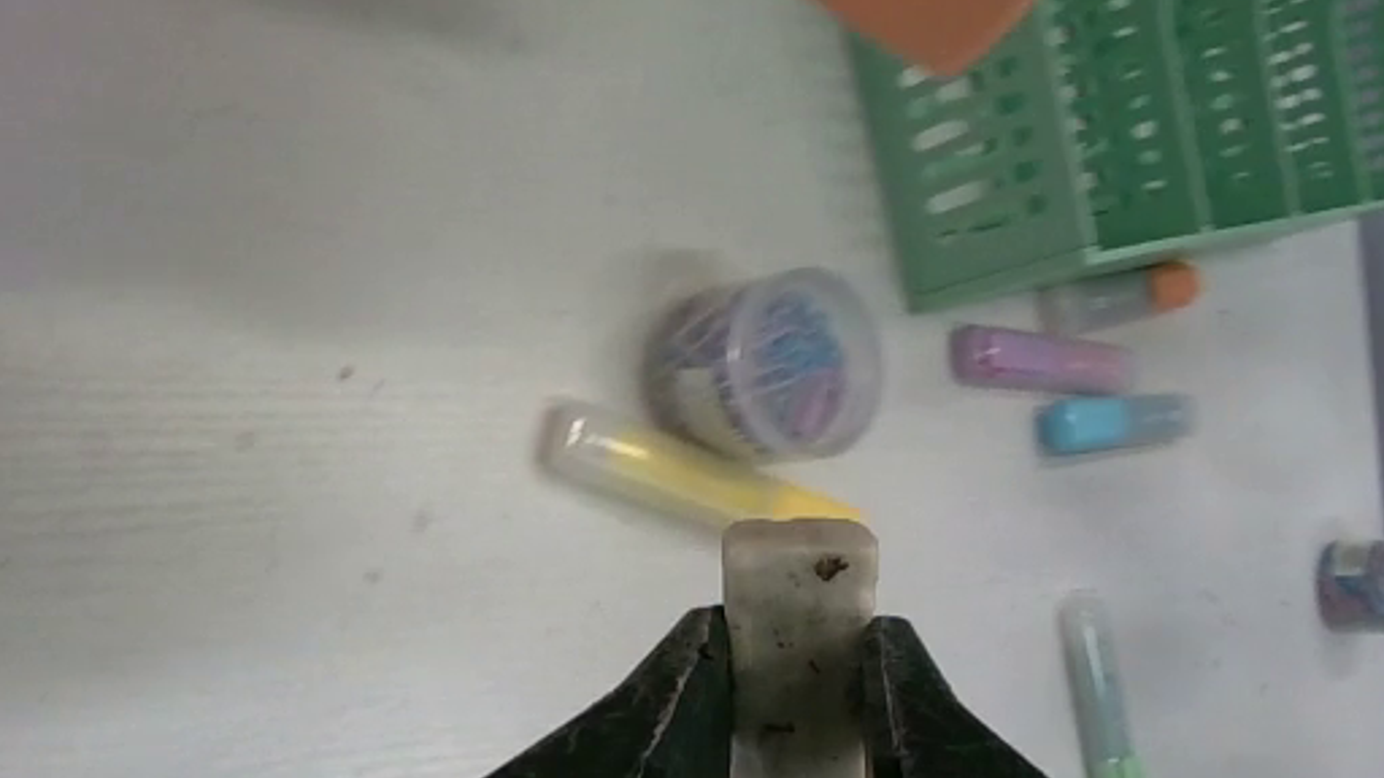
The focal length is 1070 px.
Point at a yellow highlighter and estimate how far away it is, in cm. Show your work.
Pixel: (598, 452)
Opposite edges: (686, 517), (707, 456)
Apparent span = sqrt((707 - 686)^2 + (517 - 456)^2) = 65 px
Real span: about 2.1 cm
Depth = focal length * real span / apparent span = 1070 * 2.1 / 65 = 34.6 cm
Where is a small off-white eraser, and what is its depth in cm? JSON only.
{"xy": [796, 576], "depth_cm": 13.7}
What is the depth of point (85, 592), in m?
0.245
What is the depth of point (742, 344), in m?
0.316
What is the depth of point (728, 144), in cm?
37.5
